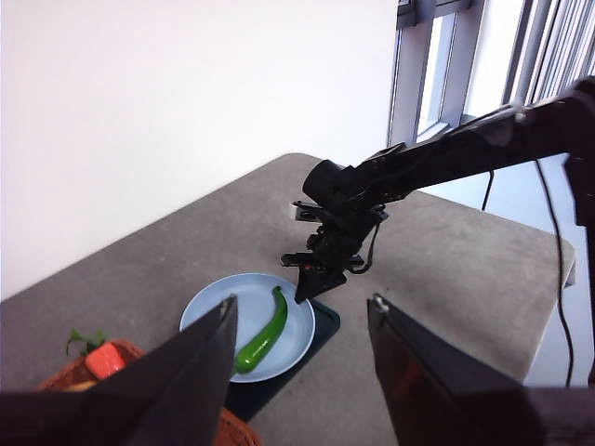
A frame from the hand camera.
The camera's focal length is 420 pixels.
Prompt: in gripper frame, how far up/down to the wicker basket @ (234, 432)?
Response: 32.9 centimeters down

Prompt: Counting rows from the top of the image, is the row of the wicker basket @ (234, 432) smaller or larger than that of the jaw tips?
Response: Larger

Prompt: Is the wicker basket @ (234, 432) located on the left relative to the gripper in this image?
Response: Yes

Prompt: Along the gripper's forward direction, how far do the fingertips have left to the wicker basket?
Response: ~26.2 centimeters

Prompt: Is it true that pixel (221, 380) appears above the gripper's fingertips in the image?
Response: No

